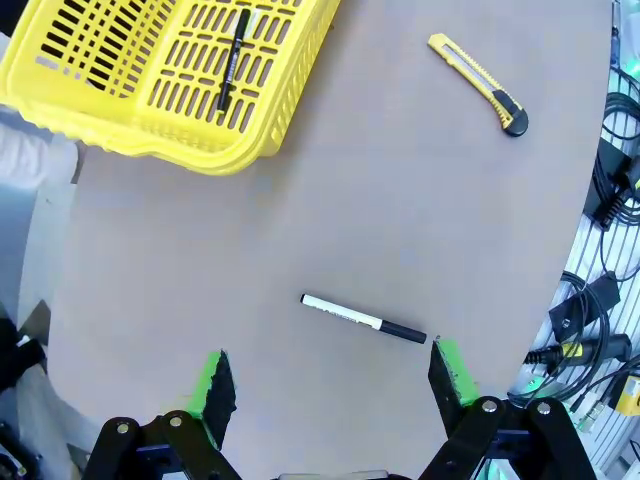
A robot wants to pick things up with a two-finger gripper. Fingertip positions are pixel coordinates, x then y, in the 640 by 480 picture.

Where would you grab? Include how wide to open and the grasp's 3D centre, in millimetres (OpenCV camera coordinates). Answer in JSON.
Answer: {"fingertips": [[477, 116], [514, 78]], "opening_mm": 73, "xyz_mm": [196, -162, 342]}

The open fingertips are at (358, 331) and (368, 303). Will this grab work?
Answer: Yes

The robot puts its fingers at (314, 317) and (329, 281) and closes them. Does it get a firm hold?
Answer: No

